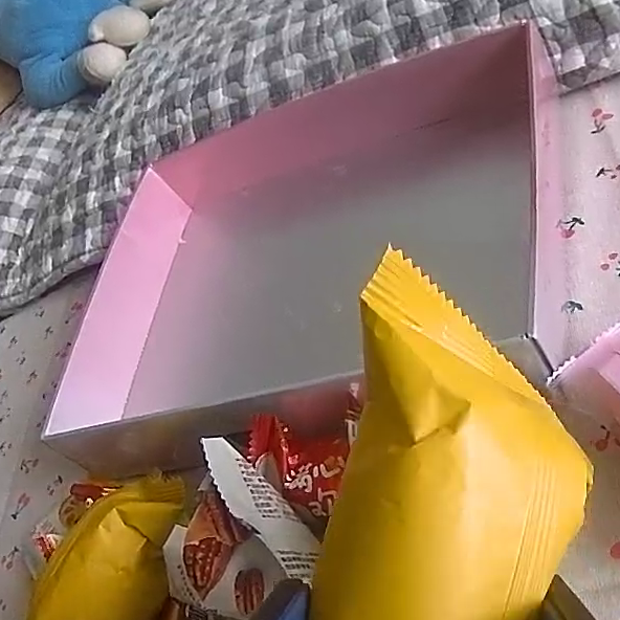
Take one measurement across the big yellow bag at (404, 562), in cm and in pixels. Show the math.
Real size: about 3.7 cm
Endpoints: (326, 539), (540, 602)
Size in the image = sqrt((540 - 326)^2 + (602 - 539)^2) = 223 px
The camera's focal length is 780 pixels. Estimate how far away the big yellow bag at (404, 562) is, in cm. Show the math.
Distance from the camera = focal length * real size / size in the image = 780 * 3.7 / 223 = 12.9 cm
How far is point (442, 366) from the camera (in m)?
0.129
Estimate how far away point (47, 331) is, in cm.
51.9
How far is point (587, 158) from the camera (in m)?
0.348
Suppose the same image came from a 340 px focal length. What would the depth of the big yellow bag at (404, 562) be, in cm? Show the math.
Distance from the camera = focal length * real size / size in the image = 340 * 3.7 / 223 = 5.6 cm
